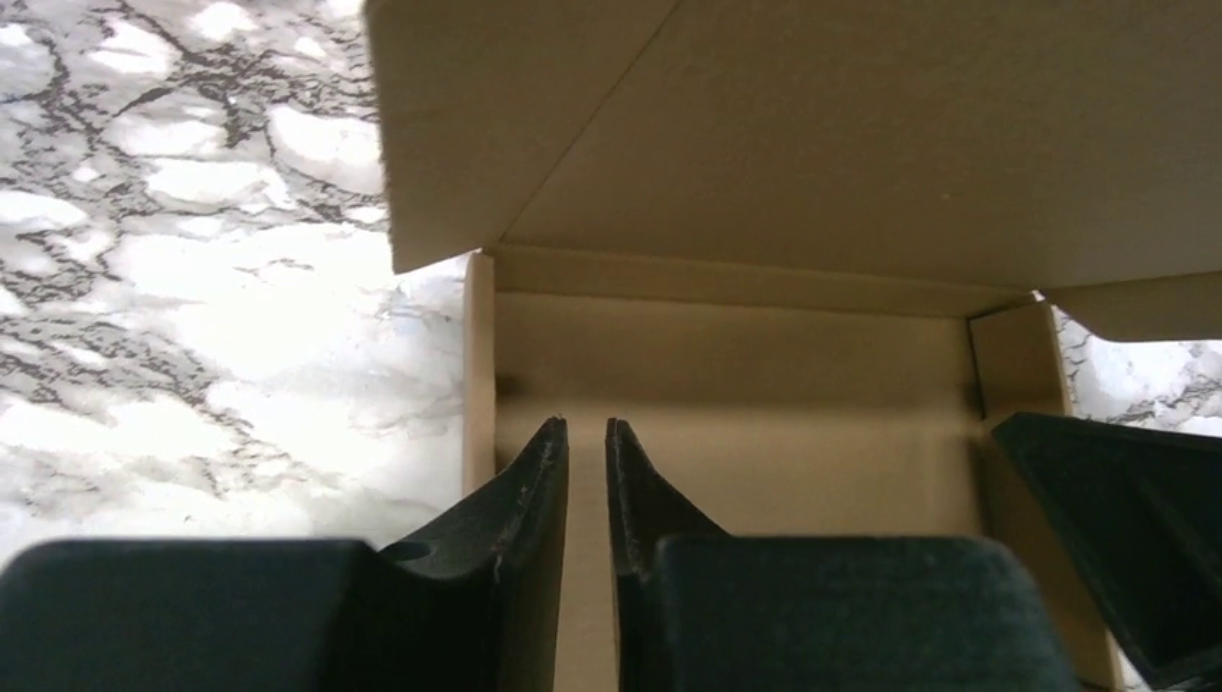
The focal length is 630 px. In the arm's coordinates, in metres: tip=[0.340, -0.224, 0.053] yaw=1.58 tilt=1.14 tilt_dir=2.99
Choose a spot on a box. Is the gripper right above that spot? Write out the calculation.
Box: pixel (774, 191)
Spot straight below the gripper: (548, 445)
Offset right in the image ≈ 0.029 m
Offset up in the image ≈ 0.048 m
Image right, in the arm's axes = (cos(yaw), sin(yaw)) = (cos(1.58), sin(1.58)) = (-0.009, 1.000)
Image up, in the arm's axes = (-sin(yaw), cos(yaw)) = (-1.000, -0.009)
Move = offset right × image right + offset up × image up = 0.029 × (-0.009, 1.000) + 0.048 × (-1.000, -0.009) = (-0.048, 0.029) m
Target = tip + move = (0.340, -0.224) + (-0.048, 0.029) = (0.292, -0.195) m
Length of the move = √((-0.048)² + 0.029²) = 0.056 m
Lined up (within 0.02 m)? 0.056 ≥ 0.02, so no
